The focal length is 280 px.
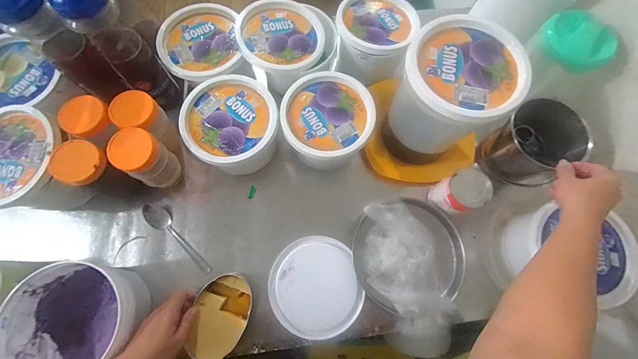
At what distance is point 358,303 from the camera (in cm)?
50.8

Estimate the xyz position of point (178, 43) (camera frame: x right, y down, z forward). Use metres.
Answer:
(-0.281, -0.272, 0.556)

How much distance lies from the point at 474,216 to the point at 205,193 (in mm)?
559

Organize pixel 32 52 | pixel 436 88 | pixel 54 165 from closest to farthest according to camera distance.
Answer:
pixel 436 88 < pixel 54 165 < pixel 32 52

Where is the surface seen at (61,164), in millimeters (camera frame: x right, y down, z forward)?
(-417, -25, 450)

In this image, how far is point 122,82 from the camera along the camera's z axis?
526 millimetres

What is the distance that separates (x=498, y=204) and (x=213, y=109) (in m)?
0.594

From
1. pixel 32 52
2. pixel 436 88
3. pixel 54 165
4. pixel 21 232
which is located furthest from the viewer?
pixel 21 232

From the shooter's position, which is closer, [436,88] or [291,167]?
[436,88]

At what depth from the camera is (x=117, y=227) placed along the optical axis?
54.4 cm

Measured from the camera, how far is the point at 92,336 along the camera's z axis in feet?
1.534

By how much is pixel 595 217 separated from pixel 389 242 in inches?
11.03

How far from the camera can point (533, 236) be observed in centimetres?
46.2

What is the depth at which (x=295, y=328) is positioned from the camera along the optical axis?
0.495 m

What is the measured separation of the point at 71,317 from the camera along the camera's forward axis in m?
0.472

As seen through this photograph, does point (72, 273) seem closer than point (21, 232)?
Yes

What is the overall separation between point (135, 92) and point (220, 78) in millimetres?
144

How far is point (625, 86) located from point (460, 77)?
0.387m

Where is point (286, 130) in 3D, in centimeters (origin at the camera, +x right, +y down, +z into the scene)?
(-5.9, -8.9, 50.1)

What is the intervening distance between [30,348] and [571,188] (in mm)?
835

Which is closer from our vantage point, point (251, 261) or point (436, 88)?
point (436, 88)

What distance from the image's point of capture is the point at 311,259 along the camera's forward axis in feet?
1.747

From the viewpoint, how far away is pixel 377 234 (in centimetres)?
51.5
